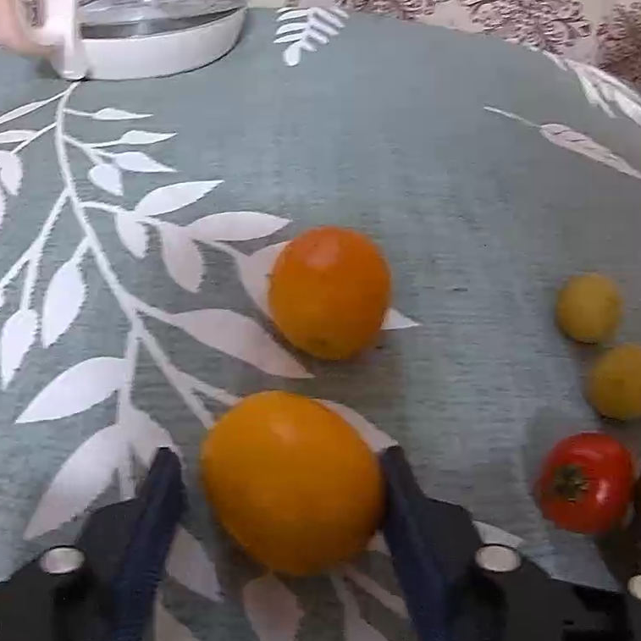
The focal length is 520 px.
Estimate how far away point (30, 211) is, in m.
0.193
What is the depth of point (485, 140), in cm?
26.1
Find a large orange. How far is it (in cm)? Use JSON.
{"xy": [291, 481], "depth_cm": 10.0}
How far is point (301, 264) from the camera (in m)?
0.147
